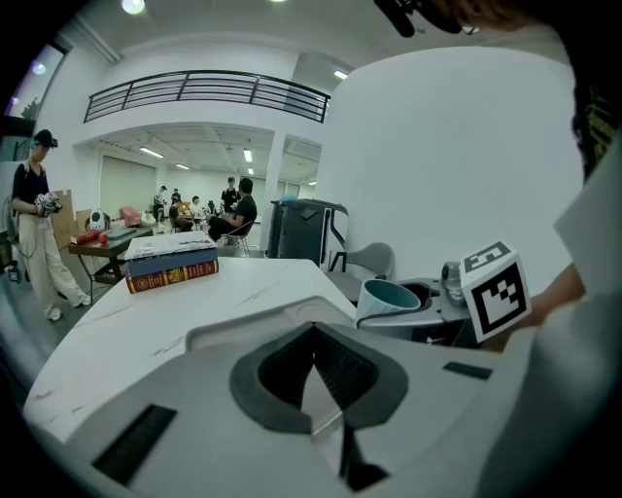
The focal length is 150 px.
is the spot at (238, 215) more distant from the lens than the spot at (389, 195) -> yes
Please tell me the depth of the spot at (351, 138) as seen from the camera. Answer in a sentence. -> The estimated depth of the spot at (351, 138) from the camera is 1.71 m.
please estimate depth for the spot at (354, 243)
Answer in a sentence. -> The scene depth at the spot at (354, 243) is 1.62 m.
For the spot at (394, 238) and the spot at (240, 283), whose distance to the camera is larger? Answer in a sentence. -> For the spot at (394, 238) versus the spot at (240, 283), the deeper object is the spot at (394, 238).
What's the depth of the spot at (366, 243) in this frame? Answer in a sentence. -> Seen from the camera, the spot at (366, 243) lies at a depth of 1.44 m.
